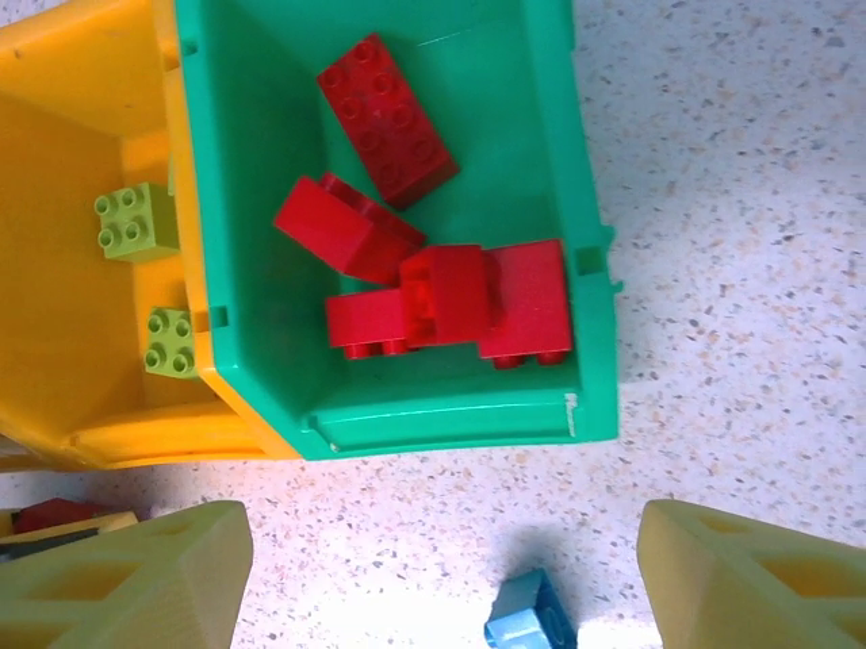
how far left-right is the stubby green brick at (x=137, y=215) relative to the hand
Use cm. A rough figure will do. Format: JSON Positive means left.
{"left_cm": 15}
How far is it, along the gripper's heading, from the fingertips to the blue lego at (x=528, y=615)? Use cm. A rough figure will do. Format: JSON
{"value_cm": 6}
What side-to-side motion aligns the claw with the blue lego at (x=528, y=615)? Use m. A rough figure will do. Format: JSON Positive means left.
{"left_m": -0.03}
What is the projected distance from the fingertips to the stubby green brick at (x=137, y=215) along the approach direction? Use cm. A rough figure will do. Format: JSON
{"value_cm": 18}
